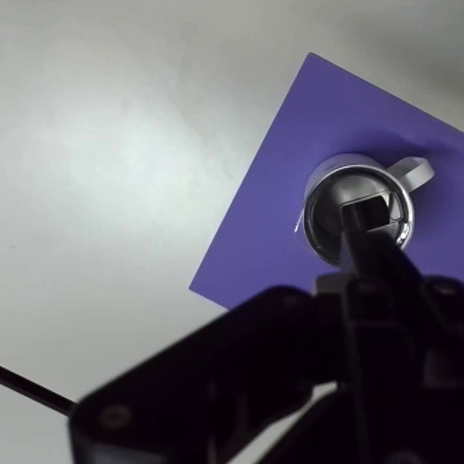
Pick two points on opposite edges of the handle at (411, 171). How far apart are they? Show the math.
Real span: about 2.8 cm
Endpoints: (399, 180), (428, 161)
Span in the image = sqrt((428 - 399)^2 + (180 - 161)^2) = 35 px
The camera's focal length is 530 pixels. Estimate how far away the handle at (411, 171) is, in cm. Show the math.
Depth = focal length * real span / span in the image = 530 * 2.8 / 35 = 42.4 cm
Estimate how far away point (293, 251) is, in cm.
52.1
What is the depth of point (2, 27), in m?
0.498
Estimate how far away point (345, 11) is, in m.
0.474
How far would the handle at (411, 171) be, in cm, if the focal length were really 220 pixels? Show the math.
Depth = focal length * real span / span in the image = 220 * 2.8 / 35 = 17.6 cm
